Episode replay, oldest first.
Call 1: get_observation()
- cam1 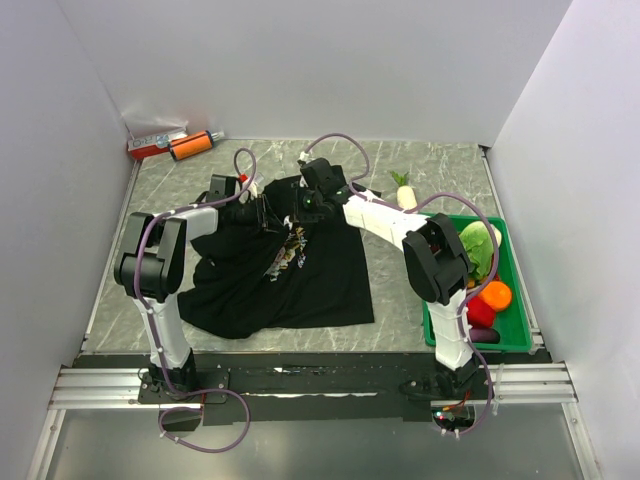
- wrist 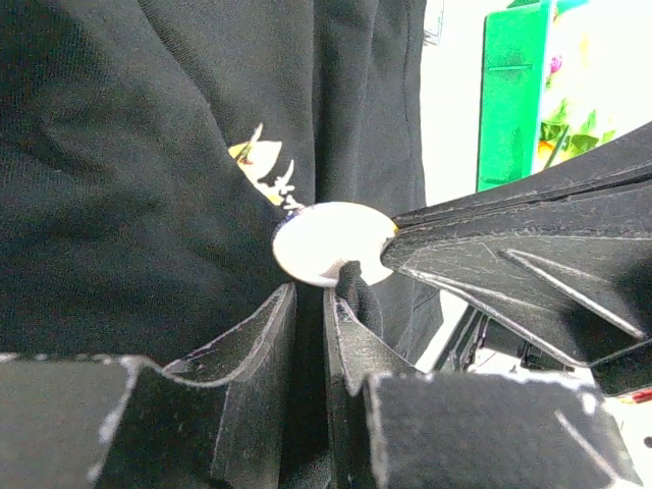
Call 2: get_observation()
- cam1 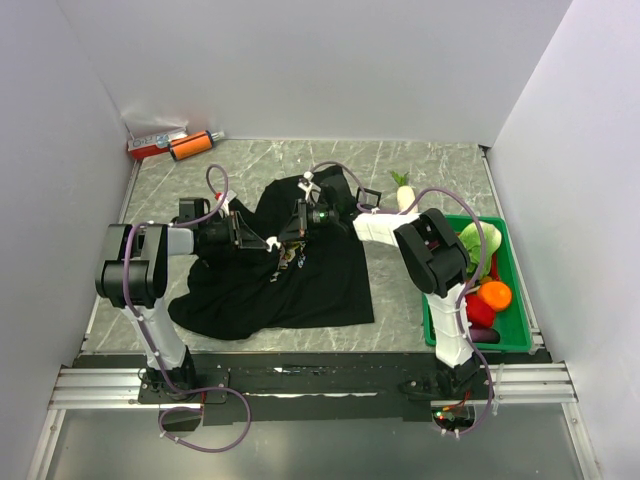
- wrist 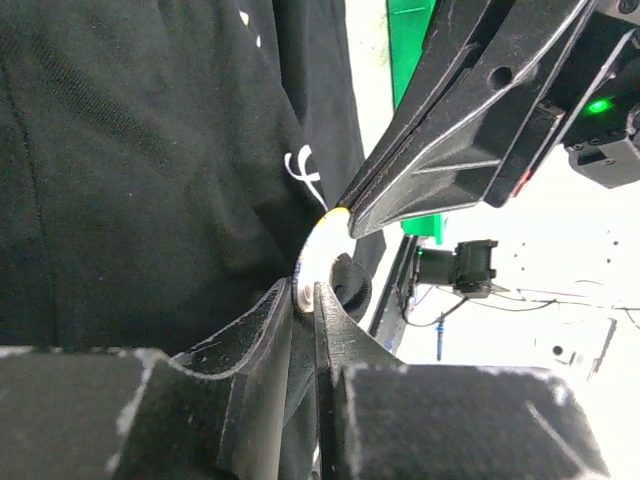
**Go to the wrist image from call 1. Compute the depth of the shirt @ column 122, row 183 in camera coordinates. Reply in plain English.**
From where the picture was taken, the shirt @ column 122, row 183 is about 12.2 cm away.

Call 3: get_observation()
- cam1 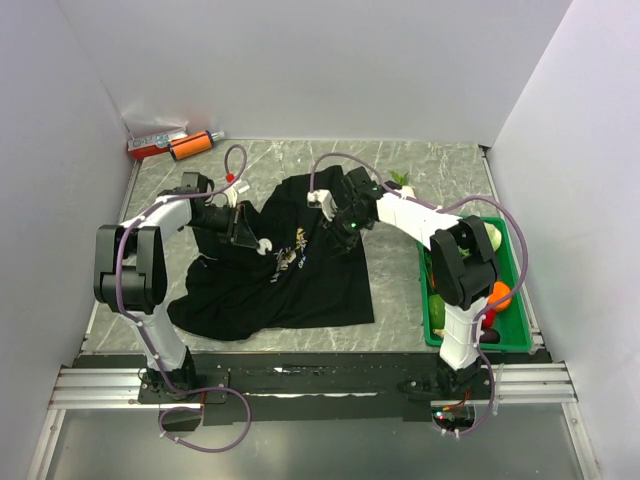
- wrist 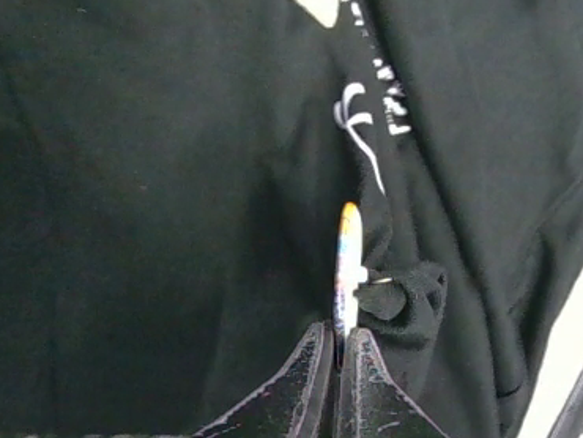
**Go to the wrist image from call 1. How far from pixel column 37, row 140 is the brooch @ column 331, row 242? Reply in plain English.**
In the real scene, the brooch @ column 331, row 242 and pixel column 37, row 140 are separated by 8.7 cm, point to point.

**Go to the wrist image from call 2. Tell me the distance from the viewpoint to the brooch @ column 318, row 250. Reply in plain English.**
Along the camera's viewing axis, the brooch @ column 318, row 250 is 14.6 cm out.

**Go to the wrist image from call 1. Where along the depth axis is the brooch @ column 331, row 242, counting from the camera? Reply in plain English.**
Looking through the camera, the brooch @ column 331, row 242 is about 12.5 cm away.

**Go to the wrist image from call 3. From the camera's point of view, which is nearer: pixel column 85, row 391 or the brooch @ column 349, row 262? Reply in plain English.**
Checking pixel column 85, row 391 against the brooch @ column 349, row 262, the one with less depth is the brooch @ column 349, row 262.

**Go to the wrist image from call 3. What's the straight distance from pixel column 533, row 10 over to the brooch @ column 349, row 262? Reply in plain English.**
The actual distance between pixel column 533, row 10 and the brooch @ column 349, row 262 is close to 22.2 cm.

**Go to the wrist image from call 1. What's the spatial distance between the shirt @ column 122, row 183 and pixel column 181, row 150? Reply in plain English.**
Straight-line distance, the shirt @ column 122, row 183 to pixel column 181, row 150: 2.3 cm.

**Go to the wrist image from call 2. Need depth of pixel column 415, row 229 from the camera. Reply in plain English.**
Judging by eye, pixel column 415, row 229 is 58.4 cm from the camera.

